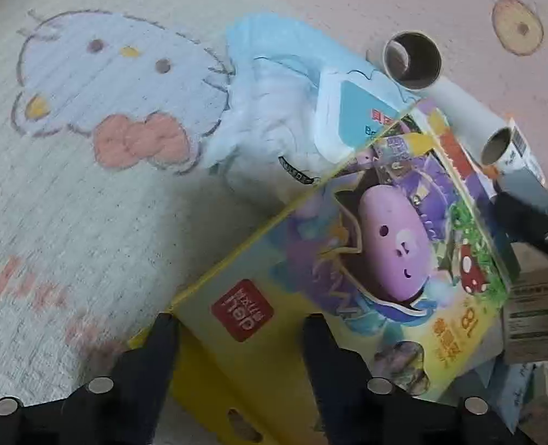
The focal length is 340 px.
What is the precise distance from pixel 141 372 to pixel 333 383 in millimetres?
52

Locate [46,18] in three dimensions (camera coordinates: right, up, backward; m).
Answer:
(-0.134, 0.128, -0.142)

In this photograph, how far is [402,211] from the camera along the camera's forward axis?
0.14m

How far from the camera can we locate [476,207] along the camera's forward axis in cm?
15.3

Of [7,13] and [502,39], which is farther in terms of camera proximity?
[502,39]

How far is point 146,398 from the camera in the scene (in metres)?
0.07

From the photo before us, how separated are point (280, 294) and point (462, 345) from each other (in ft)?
0.33

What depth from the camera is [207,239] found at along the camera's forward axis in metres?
0.15

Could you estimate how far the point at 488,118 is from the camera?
239 millimetres

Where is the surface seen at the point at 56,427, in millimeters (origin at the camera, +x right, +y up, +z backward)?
(-51, -49, -57)

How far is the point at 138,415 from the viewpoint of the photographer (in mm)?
66

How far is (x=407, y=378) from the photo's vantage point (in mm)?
128

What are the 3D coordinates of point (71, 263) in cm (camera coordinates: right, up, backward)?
(-8.3, -1.6, -12.0)

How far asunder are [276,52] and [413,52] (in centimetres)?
10.9

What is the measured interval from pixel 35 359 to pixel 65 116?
0.368 feet

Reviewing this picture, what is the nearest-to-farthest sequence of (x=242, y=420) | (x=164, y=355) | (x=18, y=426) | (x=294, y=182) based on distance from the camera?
1. (x=18, y=426)
2. (x=164, y=355)
3. (x=242, y=420)
4. (x=294, y=182)

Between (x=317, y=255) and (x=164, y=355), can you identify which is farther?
(x=317, y=255)

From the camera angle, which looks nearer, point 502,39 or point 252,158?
point 252,158

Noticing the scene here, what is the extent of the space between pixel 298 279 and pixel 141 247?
0.07 meters

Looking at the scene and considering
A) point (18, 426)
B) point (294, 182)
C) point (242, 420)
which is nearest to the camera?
point (18, 426)

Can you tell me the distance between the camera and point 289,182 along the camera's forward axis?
16.4 cm

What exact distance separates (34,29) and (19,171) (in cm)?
9.9

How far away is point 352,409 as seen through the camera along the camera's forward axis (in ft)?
0.24
